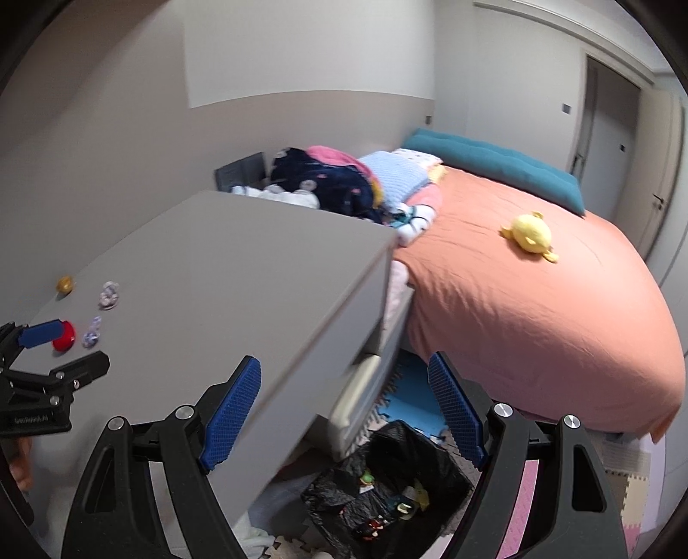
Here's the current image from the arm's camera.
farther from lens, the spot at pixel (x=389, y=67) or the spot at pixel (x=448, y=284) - the spot at pixel (x=389, y=67)
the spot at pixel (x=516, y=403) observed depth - 0.769 m
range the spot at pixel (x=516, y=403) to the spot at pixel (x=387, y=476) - 0.544 m
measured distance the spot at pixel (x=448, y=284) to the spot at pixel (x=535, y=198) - 1.252 m
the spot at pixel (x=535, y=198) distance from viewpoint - 1.321 m
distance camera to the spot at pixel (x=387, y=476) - 0.672 m
